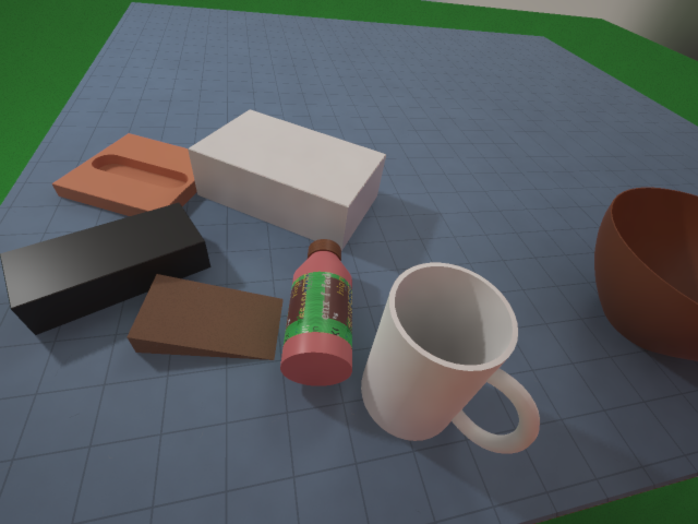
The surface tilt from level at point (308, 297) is 25°.
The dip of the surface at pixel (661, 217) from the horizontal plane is 70°.
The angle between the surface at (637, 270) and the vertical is 7°.
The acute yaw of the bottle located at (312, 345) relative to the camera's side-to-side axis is 90°.
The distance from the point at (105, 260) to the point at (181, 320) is 0.077m.
